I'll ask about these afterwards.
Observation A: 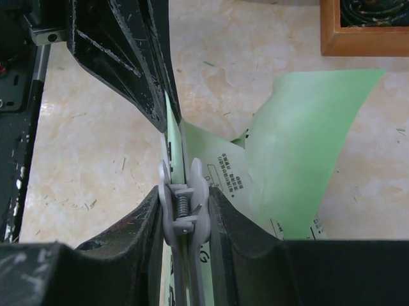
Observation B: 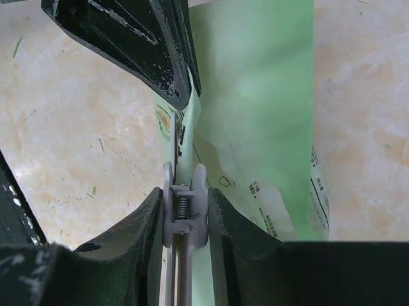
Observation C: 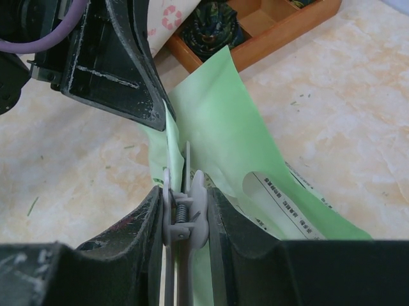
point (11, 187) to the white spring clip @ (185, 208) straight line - 0.342 m
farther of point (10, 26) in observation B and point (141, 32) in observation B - point (10, 26) in observation B
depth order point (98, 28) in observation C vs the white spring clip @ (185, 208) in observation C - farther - point (98, 28) in observation C
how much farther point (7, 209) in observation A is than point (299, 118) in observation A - 0.162 m
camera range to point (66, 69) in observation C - 0.199 m
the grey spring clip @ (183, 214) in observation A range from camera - 0.136 m
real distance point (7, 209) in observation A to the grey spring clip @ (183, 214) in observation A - 0.320 m
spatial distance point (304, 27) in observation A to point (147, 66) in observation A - 0.280 m
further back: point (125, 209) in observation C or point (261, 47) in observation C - point (261, 47) in observation C
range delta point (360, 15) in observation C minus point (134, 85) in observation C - 0.258 m
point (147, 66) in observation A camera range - 0.155 m
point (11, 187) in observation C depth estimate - 0.373 m
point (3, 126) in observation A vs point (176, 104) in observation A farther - point (3, 126) in observation A
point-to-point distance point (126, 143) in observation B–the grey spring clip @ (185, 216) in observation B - 0.208 m
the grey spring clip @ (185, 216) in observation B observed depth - 0.144 m
